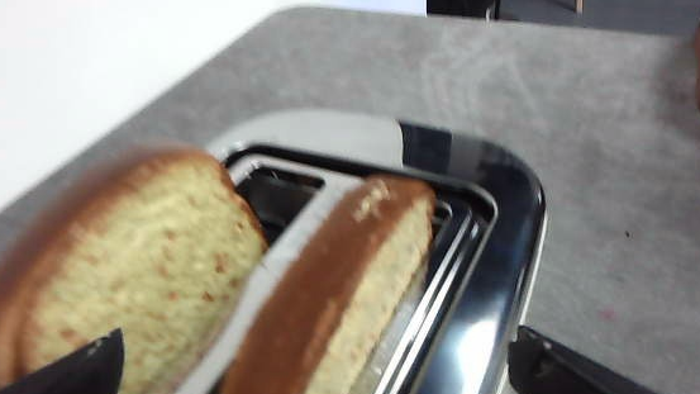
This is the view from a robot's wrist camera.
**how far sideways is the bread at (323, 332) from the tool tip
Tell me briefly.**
About 1 mm to the right.

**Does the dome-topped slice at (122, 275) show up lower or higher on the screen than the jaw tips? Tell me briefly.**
In the frame, the dome-topped slice at (122, 275) appears higher than the jaw tips.

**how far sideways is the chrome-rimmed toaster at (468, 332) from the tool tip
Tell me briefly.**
About 46 mm to the right.

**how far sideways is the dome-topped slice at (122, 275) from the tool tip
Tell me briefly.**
About 62 mm to the left.

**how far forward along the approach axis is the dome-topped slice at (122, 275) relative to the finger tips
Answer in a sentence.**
That'd be 51 mm.

